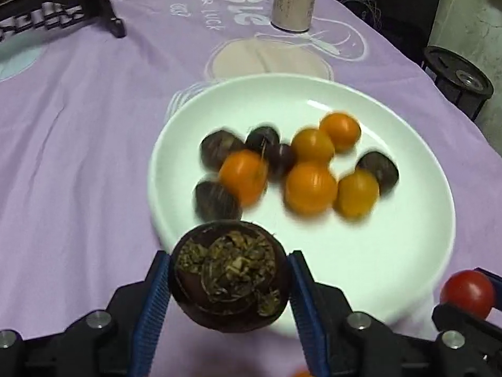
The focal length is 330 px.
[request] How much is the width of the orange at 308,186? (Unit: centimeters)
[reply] 4 cm
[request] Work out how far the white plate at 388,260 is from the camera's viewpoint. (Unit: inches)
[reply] 9 in
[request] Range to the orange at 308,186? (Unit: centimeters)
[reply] 23 cm
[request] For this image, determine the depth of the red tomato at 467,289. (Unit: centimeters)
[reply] 12 cm
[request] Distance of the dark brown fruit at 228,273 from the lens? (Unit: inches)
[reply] 4 in
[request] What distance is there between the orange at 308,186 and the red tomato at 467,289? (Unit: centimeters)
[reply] 13 cm
